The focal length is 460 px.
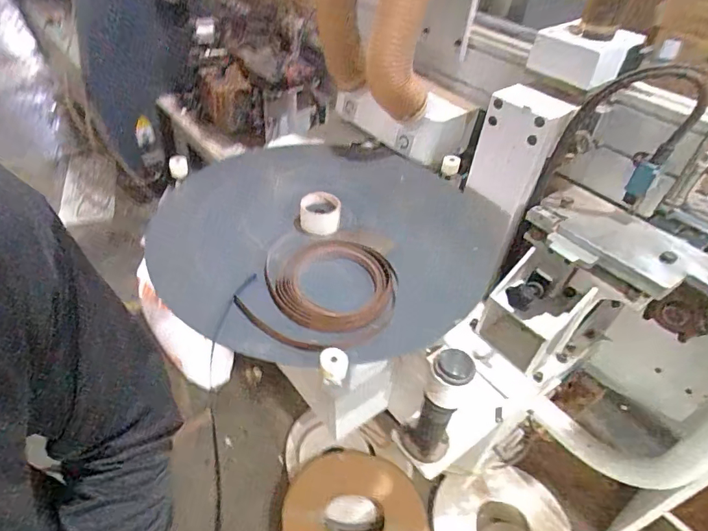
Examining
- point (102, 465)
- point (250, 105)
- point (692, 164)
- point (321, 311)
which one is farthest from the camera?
point (250, 105)

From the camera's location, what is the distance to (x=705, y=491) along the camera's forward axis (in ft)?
3.573

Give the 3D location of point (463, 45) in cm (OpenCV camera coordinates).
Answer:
(27.5, -56.3, 121.3)

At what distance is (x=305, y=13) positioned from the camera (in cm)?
191.2

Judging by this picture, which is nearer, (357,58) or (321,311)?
(321,311)

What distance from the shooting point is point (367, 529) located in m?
1.370

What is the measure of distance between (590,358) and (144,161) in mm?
2256

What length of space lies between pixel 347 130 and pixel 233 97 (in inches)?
28.91

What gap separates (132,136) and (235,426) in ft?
5.559

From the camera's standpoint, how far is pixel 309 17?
6.146ft

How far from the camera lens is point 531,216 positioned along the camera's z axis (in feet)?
3.487

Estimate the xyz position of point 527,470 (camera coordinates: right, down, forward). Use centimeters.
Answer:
(54.7, 65.6, 153.9)

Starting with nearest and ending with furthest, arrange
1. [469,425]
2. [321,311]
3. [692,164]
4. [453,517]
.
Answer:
[321,311], [692,164], [469,425], [453,517]

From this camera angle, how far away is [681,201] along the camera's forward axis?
0.997m

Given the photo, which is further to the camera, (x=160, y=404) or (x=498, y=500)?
(x=498, y=500)

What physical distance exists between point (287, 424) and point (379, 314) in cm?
98.7

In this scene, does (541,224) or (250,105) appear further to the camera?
(250,105)

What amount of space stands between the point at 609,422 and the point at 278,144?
1.202 meters

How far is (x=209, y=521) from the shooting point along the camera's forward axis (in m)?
1.339

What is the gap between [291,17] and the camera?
6.594 feet

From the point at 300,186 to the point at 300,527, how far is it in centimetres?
101.5

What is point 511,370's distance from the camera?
1.135 m

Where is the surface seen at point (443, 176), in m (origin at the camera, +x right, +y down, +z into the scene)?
(0.218, -0.222, 1.172)
